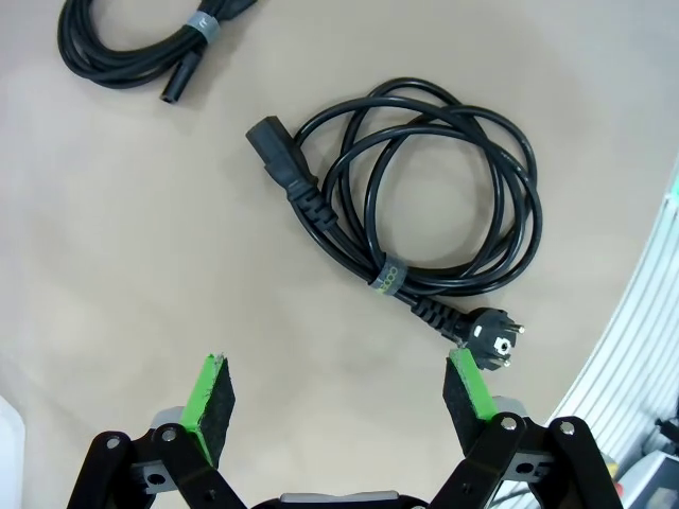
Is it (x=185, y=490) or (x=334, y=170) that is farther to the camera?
(x=334, y=170)

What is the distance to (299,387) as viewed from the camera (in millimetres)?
229

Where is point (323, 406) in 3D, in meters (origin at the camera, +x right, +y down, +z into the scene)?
(-0.009, 0.090, 0.232)

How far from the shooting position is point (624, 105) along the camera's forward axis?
0.214 meters

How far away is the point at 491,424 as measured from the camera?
3.72 inches

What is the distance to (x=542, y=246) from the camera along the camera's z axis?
226mm

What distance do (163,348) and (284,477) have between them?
122mm

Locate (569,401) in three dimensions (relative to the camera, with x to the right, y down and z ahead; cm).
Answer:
(30.5, 18.1, 41.9)

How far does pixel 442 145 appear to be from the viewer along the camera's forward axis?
0.211 meters

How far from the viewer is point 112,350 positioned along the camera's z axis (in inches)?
8.55

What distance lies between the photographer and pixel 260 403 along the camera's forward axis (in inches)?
9.02

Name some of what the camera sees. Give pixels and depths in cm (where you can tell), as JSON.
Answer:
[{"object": "thin coil", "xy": [138, 42], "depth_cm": 18.8}, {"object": "power cable", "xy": [434, 202]}]

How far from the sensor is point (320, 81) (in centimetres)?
20.1

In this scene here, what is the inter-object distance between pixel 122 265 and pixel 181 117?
96 millimetres

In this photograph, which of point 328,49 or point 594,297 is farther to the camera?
point 594,297

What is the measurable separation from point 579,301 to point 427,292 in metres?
0.126

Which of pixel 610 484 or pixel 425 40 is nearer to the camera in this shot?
pixel 610 484

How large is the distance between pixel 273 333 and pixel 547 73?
245mm
